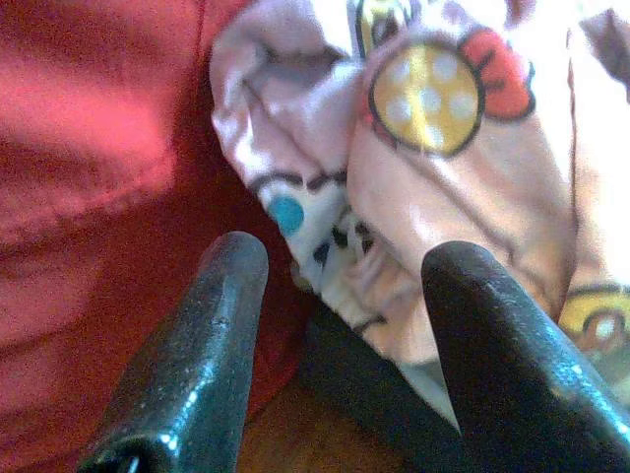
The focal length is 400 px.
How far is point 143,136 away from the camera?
23.0 cm

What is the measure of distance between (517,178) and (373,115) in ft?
0.280

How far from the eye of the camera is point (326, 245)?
0.298 metres

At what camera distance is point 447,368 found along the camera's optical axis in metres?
0.090

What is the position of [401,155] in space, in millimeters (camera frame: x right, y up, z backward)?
(48, 45, -220)

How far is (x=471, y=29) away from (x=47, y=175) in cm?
23.4

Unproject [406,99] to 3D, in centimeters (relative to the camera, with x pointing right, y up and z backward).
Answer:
(5.2, 7.7, -22.1)

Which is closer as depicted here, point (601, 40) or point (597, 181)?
point (597, 181)

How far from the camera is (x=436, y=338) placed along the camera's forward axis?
9.8 cm

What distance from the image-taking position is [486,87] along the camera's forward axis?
212 millimetres

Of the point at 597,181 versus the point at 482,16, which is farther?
the point at 482,16

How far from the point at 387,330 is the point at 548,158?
141 millimetres

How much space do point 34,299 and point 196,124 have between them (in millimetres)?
147

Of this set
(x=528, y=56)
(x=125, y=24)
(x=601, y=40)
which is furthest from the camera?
(x=601, y=40)

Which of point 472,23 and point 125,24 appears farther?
point 472,23

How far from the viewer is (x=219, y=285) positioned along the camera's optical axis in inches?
2.92

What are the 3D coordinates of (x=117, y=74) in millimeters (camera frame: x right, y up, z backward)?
(-98, 81, -196)

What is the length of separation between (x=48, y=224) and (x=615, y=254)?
28.6 cm

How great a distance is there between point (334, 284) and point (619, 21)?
260 millimetres

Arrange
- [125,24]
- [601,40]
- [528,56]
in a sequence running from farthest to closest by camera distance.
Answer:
[601,40]
[528,56]
[125,24]

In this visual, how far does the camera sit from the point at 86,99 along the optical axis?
18.4cm

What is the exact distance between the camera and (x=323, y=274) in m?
0.318

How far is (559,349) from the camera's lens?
61mm
